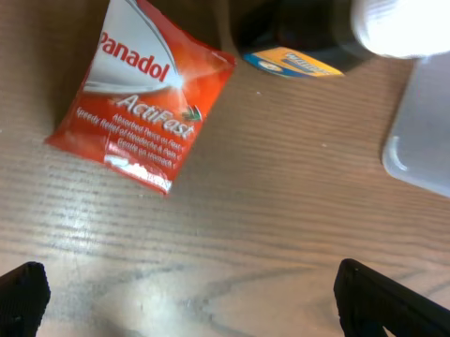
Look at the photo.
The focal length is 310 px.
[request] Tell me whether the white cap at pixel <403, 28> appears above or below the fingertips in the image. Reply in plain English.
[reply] In the image, the white cap at pixel <403, 28> is above the fingertips.
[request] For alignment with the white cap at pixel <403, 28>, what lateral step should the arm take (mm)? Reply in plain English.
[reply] I need to move sideways to line up with the white cap at pixel <403, 28>, and the move is 68mm right.
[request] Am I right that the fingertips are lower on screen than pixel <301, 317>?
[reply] No.
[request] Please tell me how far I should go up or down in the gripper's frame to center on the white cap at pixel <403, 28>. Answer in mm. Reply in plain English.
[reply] In the tool frame, the vertical correction needed to align with the white cap at pixel <403, 28> is 70mm up.
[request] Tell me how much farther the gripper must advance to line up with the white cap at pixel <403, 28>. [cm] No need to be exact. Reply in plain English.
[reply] In the gripper's forward direction, the gap from the tips to the white cap at pixel <403, 28> measures 3cm.
